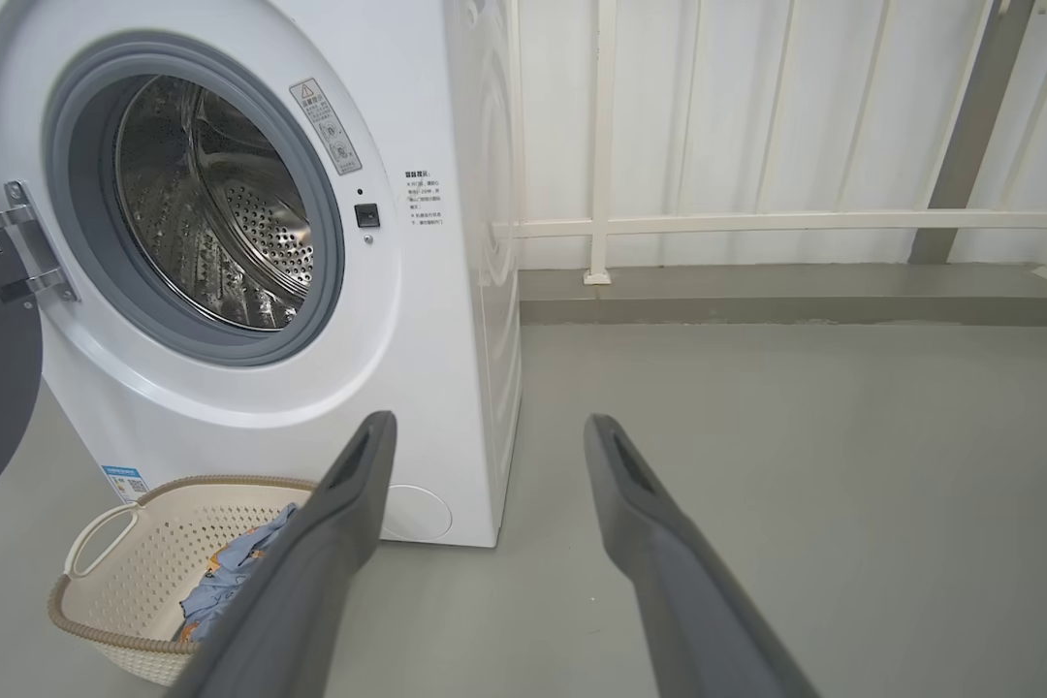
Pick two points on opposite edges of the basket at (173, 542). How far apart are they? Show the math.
Physical size ~ 22.0 cm
Edge pixels: (98, 648), (222, 476)
Size in pixels = sqrt((222 - 98)**2 + (648 - 476)**2) = 212 px
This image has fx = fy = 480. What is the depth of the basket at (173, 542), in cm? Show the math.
Depth = focal length * physical size / size in pixels = 480 * 22.0 / 212 = 49.8 cm
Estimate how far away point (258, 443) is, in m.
0.58
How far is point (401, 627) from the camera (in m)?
0.55
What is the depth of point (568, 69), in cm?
106.4
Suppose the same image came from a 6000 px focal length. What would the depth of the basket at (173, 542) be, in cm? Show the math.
Depth = focal length * physical size / size in pixels = 6000 * 22.0 / 212 = 622.6 cm
